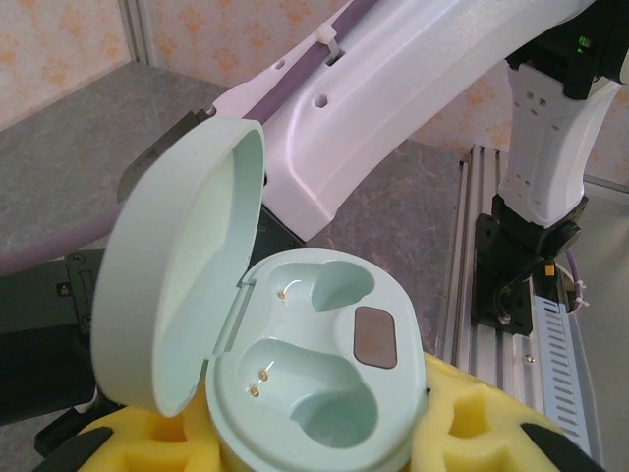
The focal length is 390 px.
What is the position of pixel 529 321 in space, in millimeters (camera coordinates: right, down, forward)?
(263, 101, 460)

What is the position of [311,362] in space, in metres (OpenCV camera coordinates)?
(0.000, 0.024, 0.073)

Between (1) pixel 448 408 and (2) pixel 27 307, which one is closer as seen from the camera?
(1) pixel 448 408

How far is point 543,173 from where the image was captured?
1.104 ft

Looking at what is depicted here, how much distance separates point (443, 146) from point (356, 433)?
774 millimetres

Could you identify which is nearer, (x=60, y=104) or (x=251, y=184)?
(x=251, y=184)

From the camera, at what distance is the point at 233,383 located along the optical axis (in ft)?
0.210

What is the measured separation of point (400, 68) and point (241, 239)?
0.323 ft

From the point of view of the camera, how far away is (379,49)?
0.146m

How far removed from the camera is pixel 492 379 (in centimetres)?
41.0

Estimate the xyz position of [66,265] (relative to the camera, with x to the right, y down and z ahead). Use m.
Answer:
(-0.111, 0.013, 0.175)

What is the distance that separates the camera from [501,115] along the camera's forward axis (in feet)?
2.269

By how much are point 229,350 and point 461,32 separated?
0.148 m

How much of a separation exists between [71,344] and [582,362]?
508 mm

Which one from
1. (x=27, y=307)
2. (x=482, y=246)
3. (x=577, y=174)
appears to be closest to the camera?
(x=27, y=307)

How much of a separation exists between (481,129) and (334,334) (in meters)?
0.750

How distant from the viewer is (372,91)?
0.147 meters

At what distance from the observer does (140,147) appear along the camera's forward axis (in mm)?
610

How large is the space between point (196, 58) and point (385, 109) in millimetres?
788

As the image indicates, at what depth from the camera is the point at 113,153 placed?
59.2cm

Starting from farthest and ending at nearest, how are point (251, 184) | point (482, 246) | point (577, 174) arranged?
point (482, 246)
point (577, 174)
point (251, 184)

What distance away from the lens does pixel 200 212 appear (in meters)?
0.079

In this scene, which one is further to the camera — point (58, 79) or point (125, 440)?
point (58, 79)
